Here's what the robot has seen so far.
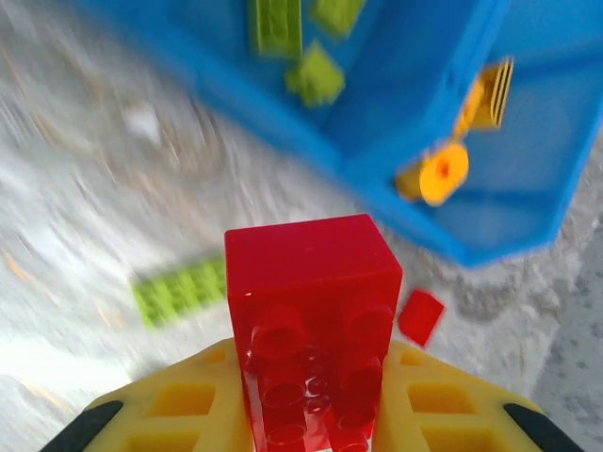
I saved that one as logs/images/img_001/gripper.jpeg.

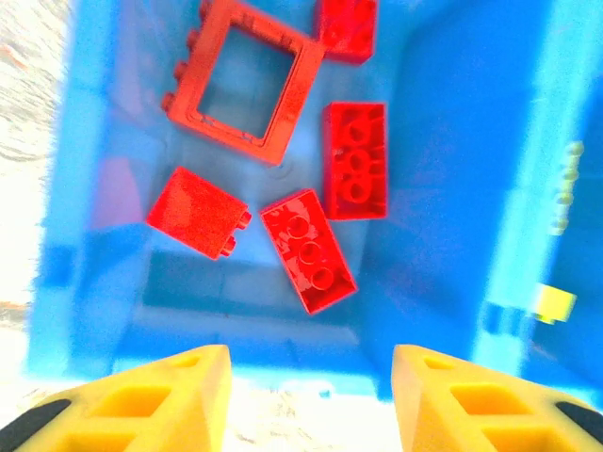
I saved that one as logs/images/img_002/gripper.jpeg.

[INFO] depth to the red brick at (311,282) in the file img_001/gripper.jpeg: 7 cm.
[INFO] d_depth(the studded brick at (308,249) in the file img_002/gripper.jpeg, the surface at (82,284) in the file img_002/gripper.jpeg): 10 cm.
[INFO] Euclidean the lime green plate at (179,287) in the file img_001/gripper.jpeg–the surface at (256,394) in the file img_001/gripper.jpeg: 19 cm.
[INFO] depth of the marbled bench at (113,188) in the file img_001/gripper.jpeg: 23 cm.
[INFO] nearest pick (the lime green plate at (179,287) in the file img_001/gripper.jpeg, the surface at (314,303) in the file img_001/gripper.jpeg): The surface at (314,303) in the file img_001/gripper.jpeg.
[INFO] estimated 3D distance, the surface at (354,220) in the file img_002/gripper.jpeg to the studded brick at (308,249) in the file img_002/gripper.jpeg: 4 cm.
